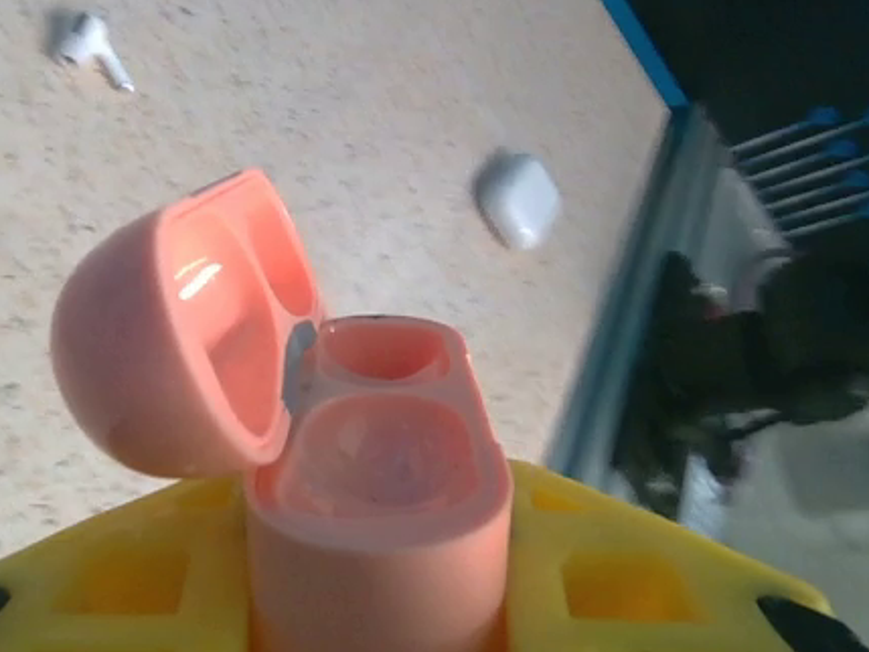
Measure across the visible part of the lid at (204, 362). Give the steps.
Physical size ≈ 2.0 cm
Edges: (136, 221), (254, 466)
Size in the image = √((254 − 136)² + (466 − 221)²) = 272 px
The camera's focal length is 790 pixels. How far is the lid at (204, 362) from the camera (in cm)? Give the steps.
Depth = focal length × physical size / size in the image = 790 × 2.0 / 272 = 5.8 cm
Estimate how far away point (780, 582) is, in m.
0.063
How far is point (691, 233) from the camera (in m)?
0.638
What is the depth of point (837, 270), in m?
0.440
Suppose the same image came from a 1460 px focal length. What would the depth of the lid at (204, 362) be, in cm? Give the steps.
Depth = focal length × physical size / size in the image = 1460 × 2.0 / 272 = 10.7 cm
